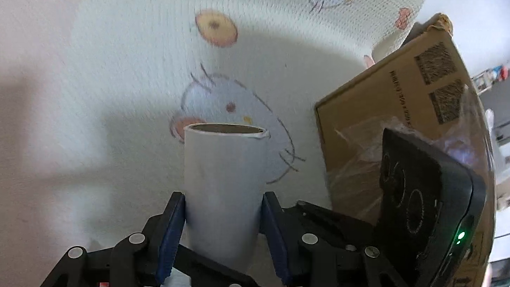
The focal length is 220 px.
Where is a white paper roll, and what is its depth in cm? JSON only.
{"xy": [223, 156], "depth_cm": 9.3}
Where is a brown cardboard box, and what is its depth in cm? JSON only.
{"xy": [380, 96], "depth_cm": 16.0}
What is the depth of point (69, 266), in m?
0.051
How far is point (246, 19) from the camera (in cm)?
24.9
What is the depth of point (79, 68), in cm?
15.9
